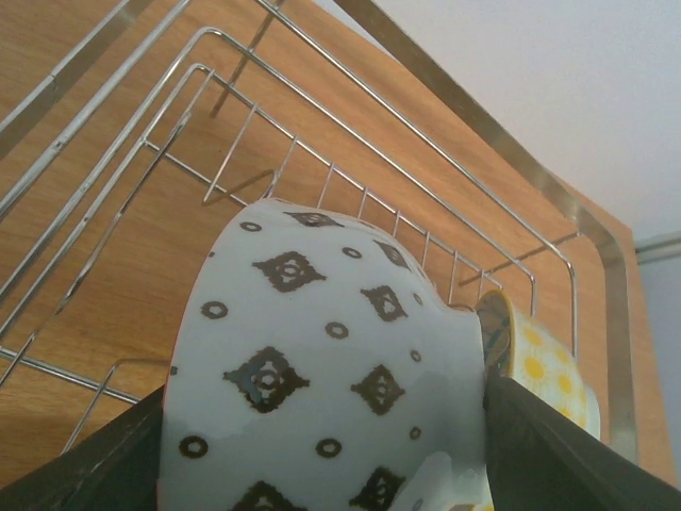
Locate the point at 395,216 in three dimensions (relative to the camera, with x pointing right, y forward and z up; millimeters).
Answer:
(45, 330, 28)

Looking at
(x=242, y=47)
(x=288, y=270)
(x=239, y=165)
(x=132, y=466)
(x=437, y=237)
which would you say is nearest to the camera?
(x=132, y=466)

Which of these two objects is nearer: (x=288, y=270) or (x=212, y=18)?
(x=288, y=270)

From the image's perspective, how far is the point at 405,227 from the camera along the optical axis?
33.4cm

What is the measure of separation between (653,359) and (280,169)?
54.3 centimetres

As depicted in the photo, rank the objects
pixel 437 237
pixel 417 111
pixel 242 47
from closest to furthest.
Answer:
pixel 242 47
pixel 437 237
pixel 417 111

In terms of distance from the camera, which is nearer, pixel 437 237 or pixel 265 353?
pixel 265 353

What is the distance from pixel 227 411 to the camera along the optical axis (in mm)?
71

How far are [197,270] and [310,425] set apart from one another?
174mm

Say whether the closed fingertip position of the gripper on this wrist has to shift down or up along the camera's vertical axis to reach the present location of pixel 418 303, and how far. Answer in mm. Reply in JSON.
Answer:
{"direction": "up", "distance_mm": 22}

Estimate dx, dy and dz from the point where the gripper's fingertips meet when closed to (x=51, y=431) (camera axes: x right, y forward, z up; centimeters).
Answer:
(-12.2, 8.0, -4.2)

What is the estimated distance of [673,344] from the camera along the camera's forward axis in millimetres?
563

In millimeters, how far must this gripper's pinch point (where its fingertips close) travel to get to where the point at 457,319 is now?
33

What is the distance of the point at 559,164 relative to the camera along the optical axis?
1.630 feet

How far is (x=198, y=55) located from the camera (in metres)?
0.268

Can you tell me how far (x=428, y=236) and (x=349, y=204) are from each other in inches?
3.03

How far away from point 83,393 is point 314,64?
0.270 m

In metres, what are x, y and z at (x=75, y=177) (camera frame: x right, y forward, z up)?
(-0.131, 0.207, 0.038)

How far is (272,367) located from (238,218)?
39 millimetres

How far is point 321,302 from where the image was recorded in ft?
0.271

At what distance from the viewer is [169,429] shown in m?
0.070

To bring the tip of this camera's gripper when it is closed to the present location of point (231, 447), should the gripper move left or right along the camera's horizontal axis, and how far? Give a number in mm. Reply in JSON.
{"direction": "left", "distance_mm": 18}

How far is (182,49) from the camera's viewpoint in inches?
10.30

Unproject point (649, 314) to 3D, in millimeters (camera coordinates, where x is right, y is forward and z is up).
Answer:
(450, 596, -89)

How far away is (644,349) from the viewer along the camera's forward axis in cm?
51.9

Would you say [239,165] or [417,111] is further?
[417,111]

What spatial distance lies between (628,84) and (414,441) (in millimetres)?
438
